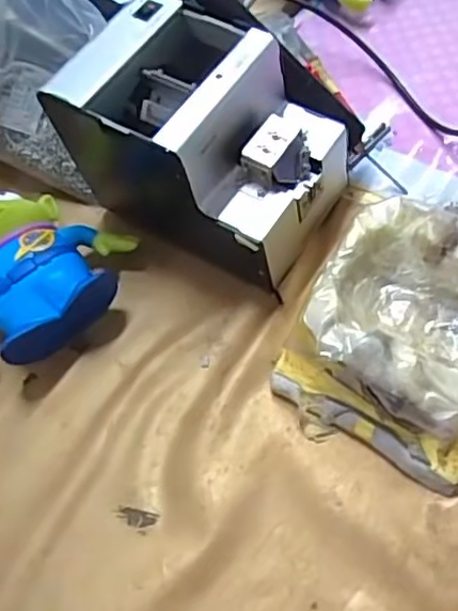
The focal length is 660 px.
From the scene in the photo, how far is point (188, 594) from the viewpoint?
1.436 feet

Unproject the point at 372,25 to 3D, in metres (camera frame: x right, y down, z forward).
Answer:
(0.150, -0.295, 0.672)

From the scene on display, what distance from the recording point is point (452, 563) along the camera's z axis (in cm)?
41.7

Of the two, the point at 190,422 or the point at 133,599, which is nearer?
the point at 133,599

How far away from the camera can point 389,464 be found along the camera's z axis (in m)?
0.45

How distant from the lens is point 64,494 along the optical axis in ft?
1.59

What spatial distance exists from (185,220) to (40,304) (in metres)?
0.13

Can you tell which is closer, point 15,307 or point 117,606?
point 117,606

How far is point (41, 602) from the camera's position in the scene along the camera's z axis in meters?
0.45

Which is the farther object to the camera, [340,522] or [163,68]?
[163,68]

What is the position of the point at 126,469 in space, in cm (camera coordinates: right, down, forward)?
(-7.0, 11.5, 48.6)

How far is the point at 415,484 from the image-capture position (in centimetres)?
44.2

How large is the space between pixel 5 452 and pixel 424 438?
30.1 centimetres

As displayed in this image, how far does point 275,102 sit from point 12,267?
0.771ft

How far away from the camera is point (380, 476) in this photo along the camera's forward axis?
44.8 centimetres

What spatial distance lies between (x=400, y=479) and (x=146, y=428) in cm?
18.5

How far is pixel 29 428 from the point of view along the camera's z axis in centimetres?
51.7

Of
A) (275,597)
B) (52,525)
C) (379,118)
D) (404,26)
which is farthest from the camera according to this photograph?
(379,118)

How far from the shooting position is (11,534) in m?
0.48

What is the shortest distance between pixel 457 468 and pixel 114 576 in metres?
0.23

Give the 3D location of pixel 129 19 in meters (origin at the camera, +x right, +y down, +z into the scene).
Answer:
(-0.074, -0.215, 0.502)

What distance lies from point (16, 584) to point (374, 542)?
0.23 m

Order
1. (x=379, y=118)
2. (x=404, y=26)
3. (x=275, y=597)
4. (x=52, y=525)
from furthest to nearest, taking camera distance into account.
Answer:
(x=379, y=118) → (x=404, y=26) → (x=52, y=525) → (x=275, y=597)
